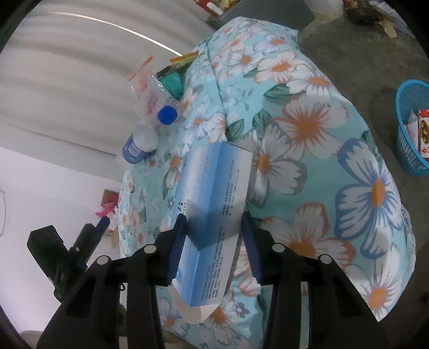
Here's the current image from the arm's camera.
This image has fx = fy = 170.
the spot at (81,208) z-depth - 1241 millimeters.
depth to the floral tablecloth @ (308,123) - 111 millimeters.
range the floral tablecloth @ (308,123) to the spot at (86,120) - 1490 millimeters.
